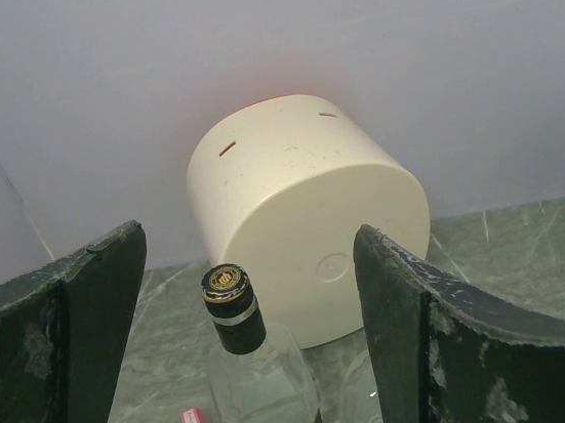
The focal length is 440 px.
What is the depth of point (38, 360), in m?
0.078
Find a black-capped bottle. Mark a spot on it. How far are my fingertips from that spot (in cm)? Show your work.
Where the fingertips would meet: pixel (248, 232), depth ~ 14.9 cm
Black-capped bottle: pixel (263, 389), depth ~ 27.6 cm
Forward = object depth - fingertip depth = 27.6 - 14.9 = 12.7 cm
Right of the fingertips ~ 0.4 cm
Down from the fingertips ~ 11.4 cm
Total distance = sqrt(forward**2 + right**2 + down**2) = sqrt(12.7**2 + 0.4**2 + 11.4**2) = 17.1 cm
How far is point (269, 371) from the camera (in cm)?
27.7
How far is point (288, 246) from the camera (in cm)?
40.9
